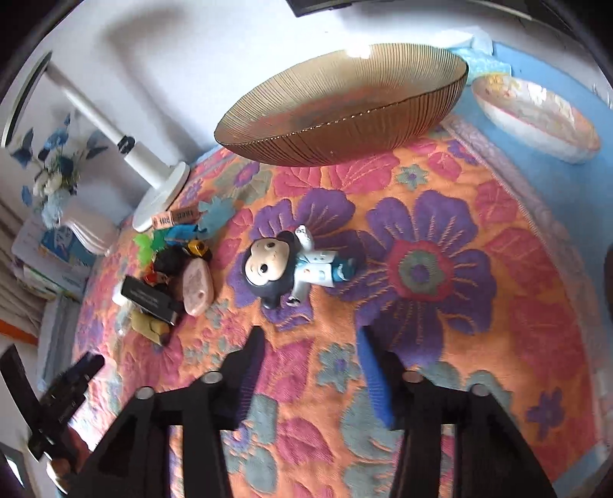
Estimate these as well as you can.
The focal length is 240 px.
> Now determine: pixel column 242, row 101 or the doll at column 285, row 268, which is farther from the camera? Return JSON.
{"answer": "pixel column 242, row 101"}
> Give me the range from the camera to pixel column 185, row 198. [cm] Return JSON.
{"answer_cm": 31.4}
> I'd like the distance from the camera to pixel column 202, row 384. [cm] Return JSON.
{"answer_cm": 7.0}
